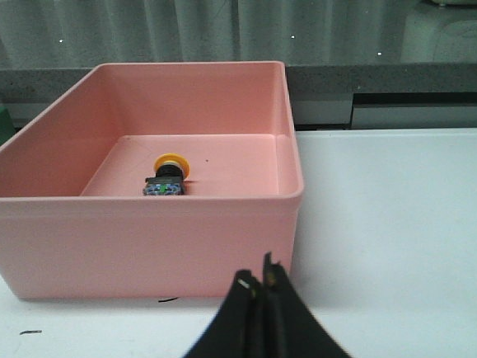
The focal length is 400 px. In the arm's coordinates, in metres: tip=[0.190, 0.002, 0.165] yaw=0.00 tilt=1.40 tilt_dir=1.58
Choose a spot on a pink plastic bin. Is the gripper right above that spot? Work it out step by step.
Pink plastic bin: at (150, 239)
Where the gripper would land: below the image
Offset right in the image ≈ -0.080 m
Offset up in the image ≈ 0.141 m
Image right, in the arm's axes = (cos(yaw), sin(yaw)) = (cos(0.00), sin(0.00)) = (1.000, 0.000)
Image up, in the arm's axes = (-sin(yaw), cos(yaw)) = (0.000, 1.000)
Move = offset right × image right + offset up × image up = -0.080 × (1.000, 0.000) + 0.141 × (0.000, 1.000) = (-0.080, 0.141) m
New position = tip + move = (0.190, 0.002) + (-0.080, 0.141) = (0.110, 0.143) m
Length of the move = √((-0.080)² + 0.141²) = 0.162 m
Lined up (within 0.02 m)? 0.162 ≥ 0.02, so no
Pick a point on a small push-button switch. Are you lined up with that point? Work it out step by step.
Small push-button switch: at (166, 175)
Where the gripper would land: below the image
Offset right in the image ≈ -0.101 m
Offset up in the image ≈ 0.288 m
Image right, in the arm's axes = (cos(yaw), sin(yaw)) = (cos(0.00), sin(0.00)) = (1.000, 0.000)
Image up, in the arm's axes = (-sin(yaw), cos(yaw)) = (0.000, 1.000)
Move = offset right × image right + offset up × image up = -0.101 × (1.000, 0.000) + 0.288 × (0.000, 1.000) = (-0.101, 0.288) m
New position = tip + move = (0.190, 0.002) + (-0.101, 0.288) = (0.089, 0.290) m
Length of the move = √((-0.101)² + 0.288²) = 0.305 m
Lined up (within 0.02 m)? 0.305 ≥ 0.02, so no
